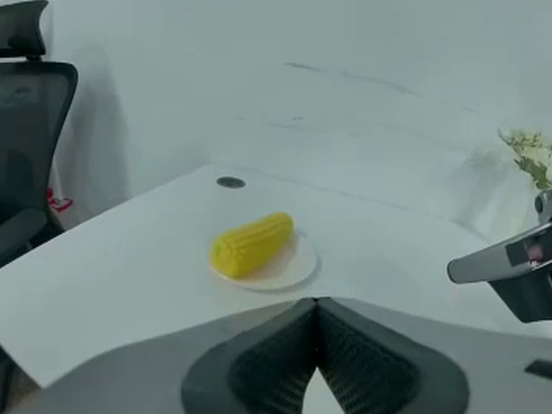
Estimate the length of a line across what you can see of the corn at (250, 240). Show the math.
Actual span ≈ 5.5 cm
Edge pixels: (245, 226), (261, 266)
Apparent span = sqrt((261 - 245)^2 + (266 - 226)^2) = 43 px
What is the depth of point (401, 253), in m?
0.421
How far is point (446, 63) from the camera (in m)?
0.546
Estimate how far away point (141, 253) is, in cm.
26.5
